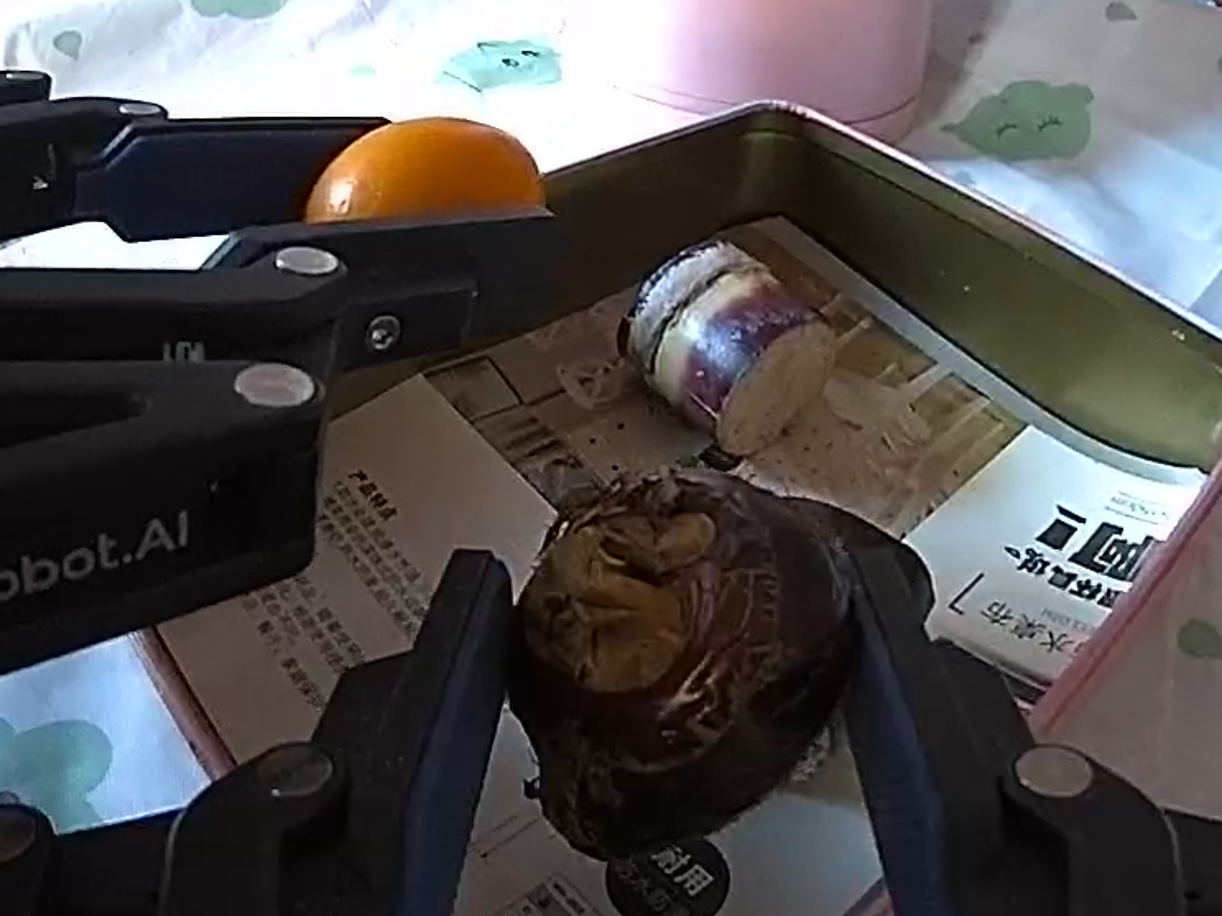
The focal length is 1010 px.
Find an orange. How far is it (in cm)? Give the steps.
Position in the image: (408, 168)
Edges: (323, 173), (533, 160)
Apparent size = √((533 − 323)² + (173 − 160)²) = 210 px
Real size ≈ 3.2 cm
Depth = focal length × real size ÷ apparent size = 1010 × 3.2 ÷ 210 = 15.4 cm
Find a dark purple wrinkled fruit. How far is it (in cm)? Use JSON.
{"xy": [683, 620], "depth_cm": 9.9}
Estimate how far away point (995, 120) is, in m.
0.38
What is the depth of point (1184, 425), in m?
0.21
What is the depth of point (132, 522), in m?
0.07
